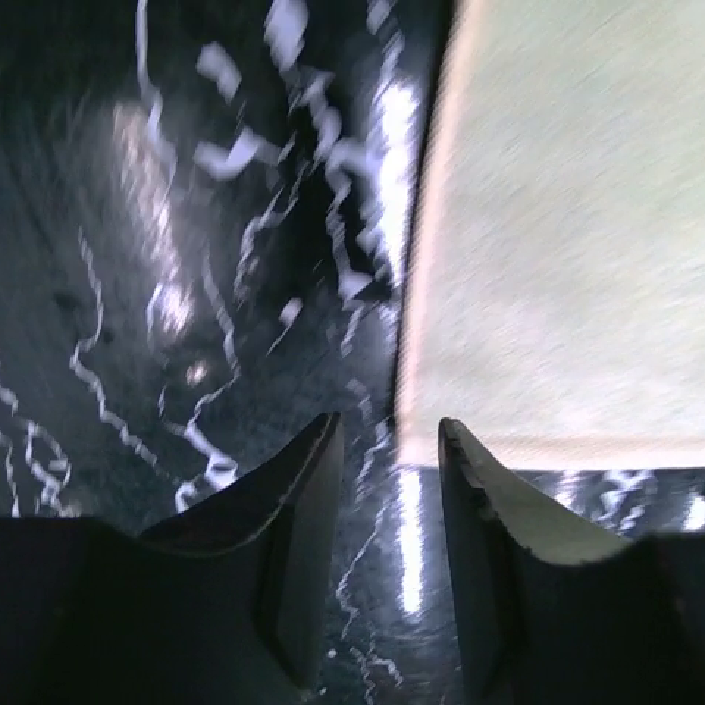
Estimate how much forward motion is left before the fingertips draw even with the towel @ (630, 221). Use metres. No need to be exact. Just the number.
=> 0.07
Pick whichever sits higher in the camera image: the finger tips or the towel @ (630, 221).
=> the towel @ (630, 221)
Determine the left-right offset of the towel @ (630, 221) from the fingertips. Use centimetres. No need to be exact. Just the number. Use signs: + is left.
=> -8
